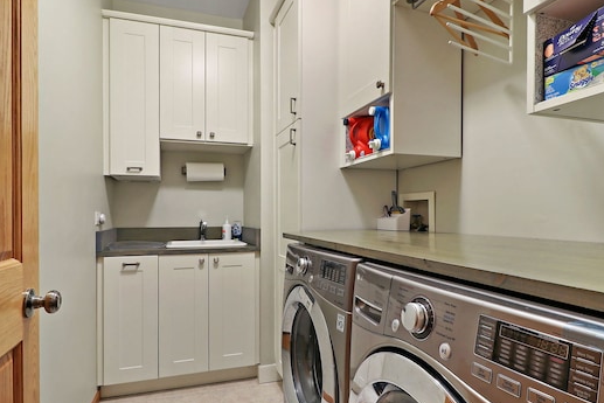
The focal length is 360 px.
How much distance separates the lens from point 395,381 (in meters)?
0.71

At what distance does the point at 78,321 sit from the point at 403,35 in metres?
1.99

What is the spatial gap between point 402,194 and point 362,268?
1215mm

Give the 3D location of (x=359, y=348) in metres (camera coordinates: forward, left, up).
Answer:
(0.89, -0.15, -0.38)

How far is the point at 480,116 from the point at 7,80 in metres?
1.65

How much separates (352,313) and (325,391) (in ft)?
1.00

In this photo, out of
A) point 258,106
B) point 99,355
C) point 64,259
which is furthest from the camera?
point 258,106

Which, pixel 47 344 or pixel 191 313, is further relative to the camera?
pixel 191 313

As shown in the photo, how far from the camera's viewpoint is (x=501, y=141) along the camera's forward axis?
149 centimetres

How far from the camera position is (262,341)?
2.37 m

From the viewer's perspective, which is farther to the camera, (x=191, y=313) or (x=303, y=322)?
(x=191, y=313)

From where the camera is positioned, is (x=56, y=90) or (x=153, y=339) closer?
(x=56, y=90)

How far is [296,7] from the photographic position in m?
2.04

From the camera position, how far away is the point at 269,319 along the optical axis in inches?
93.7

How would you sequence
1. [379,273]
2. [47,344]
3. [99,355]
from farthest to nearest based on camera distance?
[99,355] → [47,344] → [379,273]

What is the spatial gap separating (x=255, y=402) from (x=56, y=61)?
1979 mm

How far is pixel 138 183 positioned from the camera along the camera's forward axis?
8.93 ft

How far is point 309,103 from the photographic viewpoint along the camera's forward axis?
1.97m

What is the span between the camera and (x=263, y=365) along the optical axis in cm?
234

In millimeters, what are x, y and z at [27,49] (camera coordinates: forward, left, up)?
(824, 627, 345)

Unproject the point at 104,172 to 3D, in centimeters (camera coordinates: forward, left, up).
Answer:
(231, 128, 19)

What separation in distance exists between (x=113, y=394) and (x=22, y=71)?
2.04 metres

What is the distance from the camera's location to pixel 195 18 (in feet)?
9.59
